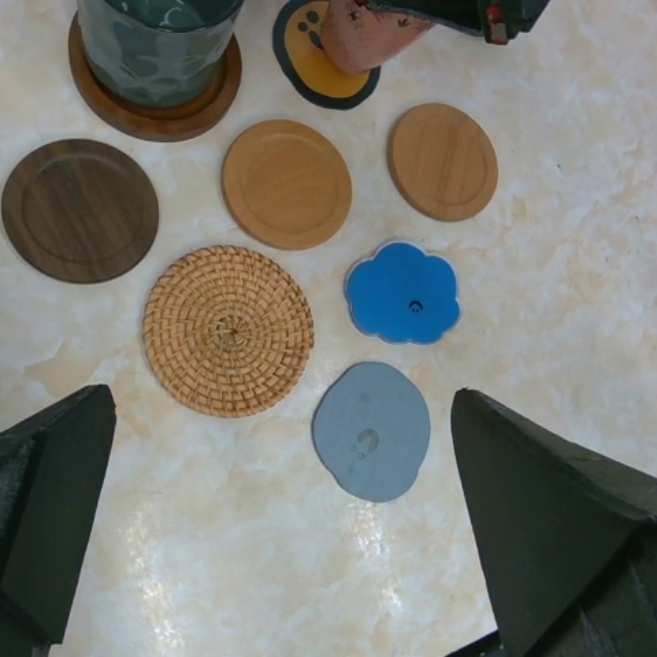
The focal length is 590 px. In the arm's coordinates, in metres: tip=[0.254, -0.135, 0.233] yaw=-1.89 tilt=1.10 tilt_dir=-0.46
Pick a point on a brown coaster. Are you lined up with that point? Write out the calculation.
Brown coaster: pixel (81, 205)
Spot straight below the gripper: (176, 432)
Offset right in the picture ≈ -0.064 m
Offset up in the picture ≈ 0.133 m
Picture right, in the arm's axes = (cos(yaw), sin(yaw)) = (cos(-1.89), sin(-1.89)) = (-0.314, -0.949)
Picture up, in the arm's axes = (-sin(yaw), cos(yaw)) = (0.949, -0.314)
Move = offset right × picture right + offset up × picture up = -0.064 × (-0.314, -0.949) + 0.133 × (0.949, -0.314) = (0.146, 0.019) m
Target = tip + move = (0.254, -0.135) + (0.146, 0.019) = (0.400, -0.116) m
Length of the move = √(0.146² + 0.019²) = 0.147 m
Lined up (within 0.02 m)? 0.147 ≥ 0.02, so no
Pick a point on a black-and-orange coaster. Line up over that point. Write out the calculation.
Black-and-orange coaster: pixel (334, 89)
Spot straight below the gripper: (176, 432)
Offset right in the picture ≈ 0.099 m
Offset up in the picture ≈ 0.241 m
Picture right, in the arm's axes = (cos(yaw), sin(yaw)) = (cos(-1.89), sin(-1.89)) = (-0.314, -0.949)
Picture up, in the arm's axes = (-sin(yaw), cos(yaw)) = (0.949, -0.314)
Move = offset right × picture right + offset up × picture up = 0.099 × (-0.314, -0.949) + 0.241 × (0.949, -0.314) = (0.198, -0.170) m
Target = tip + move = (0.254, -0.135) + (0.198, -0.170) = (0.452, -0.305) m
Length of the move = √(0.198² + (-0.170)²) = 0.261 m
Lined up before the move (within 0.02 m)? 0.261 ≥ 0.02, so no
